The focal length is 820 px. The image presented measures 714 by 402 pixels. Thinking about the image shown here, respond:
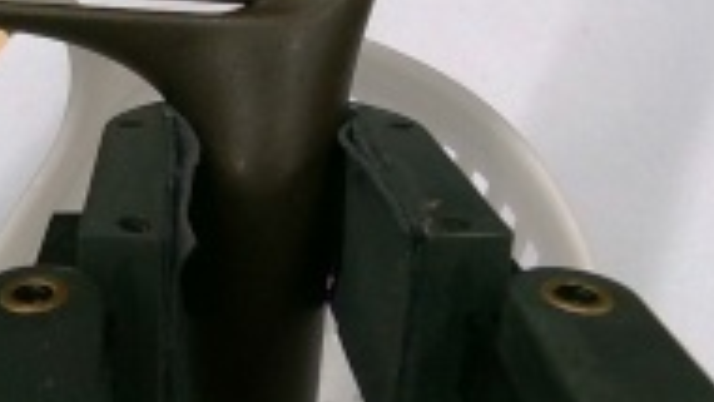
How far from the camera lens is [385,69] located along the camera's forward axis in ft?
0.460

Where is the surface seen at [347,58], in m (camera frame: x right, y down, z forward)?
(-0.002, -0.017, 0.100)

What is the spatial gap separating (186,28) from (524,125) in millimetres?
171

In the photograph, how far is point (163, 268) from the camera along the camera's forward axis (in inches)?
2.99

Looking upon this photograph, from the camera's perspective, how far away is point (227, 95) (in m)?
0.095

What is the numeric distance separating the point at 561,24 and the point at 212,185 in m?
0.200

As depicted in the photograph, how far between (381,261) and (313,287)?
0.019 m

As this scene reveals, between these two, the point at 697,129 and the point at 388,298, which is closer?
the point at 388,298

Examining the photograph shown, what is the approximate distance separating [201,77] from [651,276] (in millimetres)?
163

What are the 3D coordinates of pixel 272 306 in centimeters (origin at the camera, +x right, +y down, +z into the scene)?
(-1.1, 1.3, 10.1)

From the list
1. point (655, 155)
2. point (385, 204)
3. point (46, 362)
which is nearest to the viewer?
point (46, 362)

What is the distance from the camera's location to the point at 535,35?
0.884ft

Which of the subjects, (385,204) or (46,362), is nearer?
(46,362)

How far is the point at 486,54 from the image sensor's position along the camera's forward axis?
265 mm

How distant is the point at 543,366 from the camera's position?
7.0 centimetres

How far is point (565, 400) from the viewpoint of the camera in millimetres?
66

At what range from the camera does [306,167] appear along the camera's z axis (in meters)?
0.099

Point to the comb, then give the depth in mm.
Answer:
(261, 99), 96 mm
